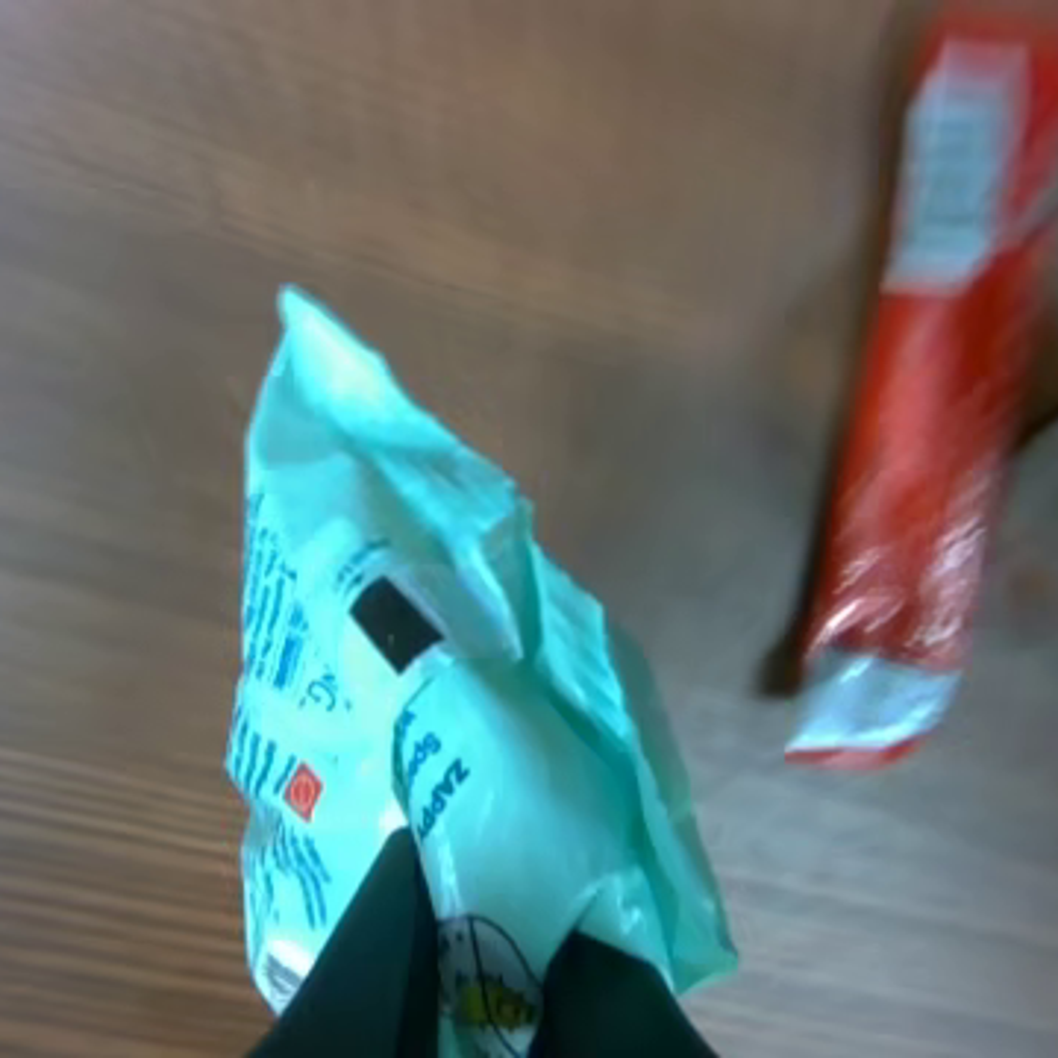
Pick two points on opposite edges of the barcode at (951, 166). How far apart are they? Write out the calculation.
Actual size ≈ 1.9 cm
Edges: (904, 161), (1006, 173)
Size in pixels = √((1006 − 904)² + (173 − 161)²) = 103 px
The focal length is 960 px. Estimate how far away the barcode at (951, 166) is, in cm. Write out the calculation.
Distance = focal length × actual size ÷ size in pixels = 960 × 1.9 ÷ 103 = 17.7 cm
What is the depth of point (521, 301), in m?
0.187
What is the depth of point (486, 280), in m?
0.185
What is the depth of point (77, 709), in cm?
22.0
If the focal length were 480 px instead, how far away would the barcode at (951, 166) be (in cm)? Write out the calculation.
Distance = focal length × actual size ÷ size in pixels = 480 × 1.9 ÷ 103 = 8.9 cm
